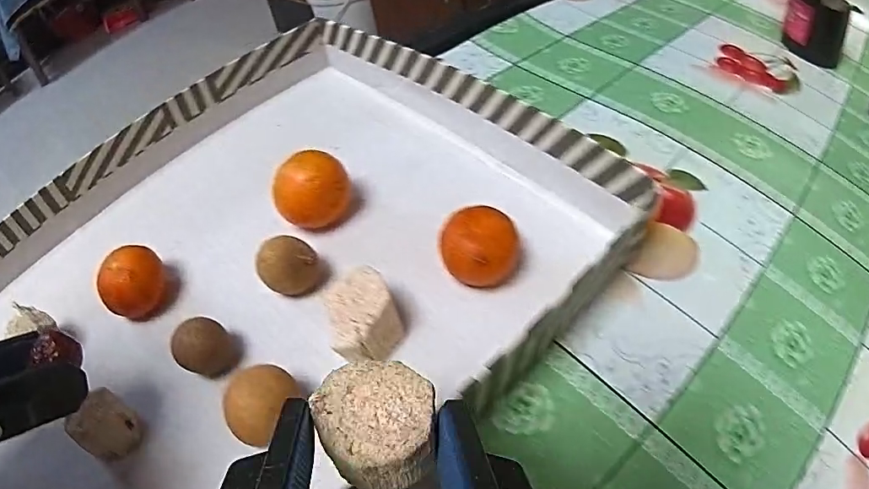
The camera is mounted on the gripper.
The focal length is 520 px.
### Can I get the width of the orange at (480, 242) (cm)?
3.0

### Is the beige chunk at (372, 414) farther from the camera than the orange at (480, 242), or is it the other way around?
orange

### Could you estimate how far the small round brown fruit at (288, 265) is from the camera (cm)?
20.0

